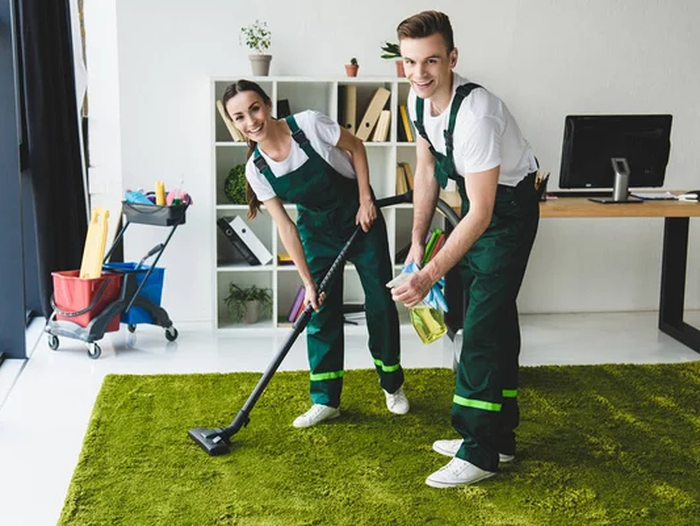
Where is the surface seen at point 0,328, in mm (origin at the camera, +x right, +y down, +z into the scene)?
(-1698, 316, 4370)

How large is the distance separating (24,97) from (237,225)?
4.32ft

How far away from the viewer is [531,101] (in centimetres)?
539

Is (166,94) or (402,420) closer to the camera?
(402,420)

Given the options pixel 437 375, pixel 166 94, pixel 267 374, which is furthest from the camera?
pixel 166 94

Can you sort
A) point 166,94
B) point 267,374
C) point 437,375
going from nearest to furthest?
point 267,374, point 437,375, point 166,94

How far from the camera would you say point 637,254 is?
5677 mm

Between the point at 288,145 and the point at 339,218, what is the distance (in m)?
0.34

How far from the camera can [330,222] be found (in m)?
3.41

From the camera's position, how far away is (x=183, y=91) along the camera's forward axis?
5.12 meters

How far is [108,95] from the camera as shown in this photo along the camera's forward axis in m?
6.60

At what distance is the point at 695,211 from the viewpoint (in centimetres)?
445

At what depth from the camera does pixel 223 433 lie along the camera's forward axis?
10.8 feet

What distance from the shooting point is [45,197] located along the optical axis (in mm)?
4681

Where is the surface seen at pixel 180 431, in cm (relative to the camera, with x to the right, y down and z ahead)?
(-65, 64, 344)

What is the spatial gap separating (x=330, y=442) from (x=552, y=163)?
2.76 m

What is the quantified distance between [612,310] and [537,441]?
252 centimetres

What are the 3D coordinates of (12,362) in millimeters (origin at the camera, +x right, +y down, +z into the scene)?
(-1635, 480, 4356)

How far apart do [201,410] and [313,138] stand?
3.98 feet

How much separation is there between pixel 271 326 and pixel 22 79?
6.18 feet

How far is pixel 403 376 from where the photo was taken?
13.1 ft

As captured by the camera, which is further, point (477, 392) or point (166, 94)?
point (166, 94)

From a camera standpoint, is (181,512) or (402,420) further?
(402,420)
